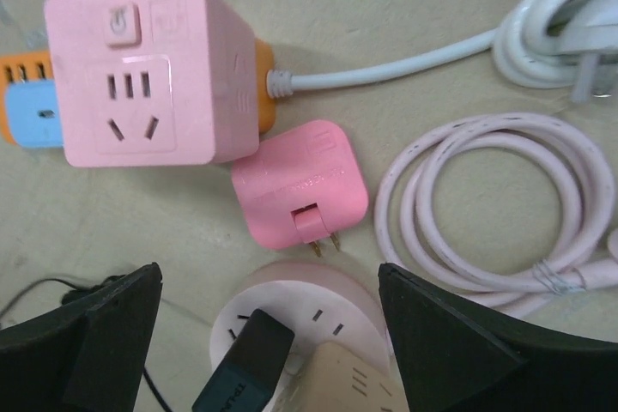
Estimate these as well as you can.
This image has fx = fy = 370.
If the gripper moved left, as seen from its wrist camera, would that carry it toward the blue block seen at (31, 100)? Yes.
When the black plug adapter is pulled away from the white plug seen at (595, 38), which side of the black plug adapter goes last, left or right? Right.
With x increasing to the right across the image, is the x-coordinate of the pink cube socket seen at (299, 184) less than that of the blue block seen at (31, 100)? No.
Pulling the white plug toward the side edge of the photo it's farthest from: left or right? Left.
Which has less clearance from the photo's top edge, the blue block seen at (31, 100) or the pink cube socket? The blue block.
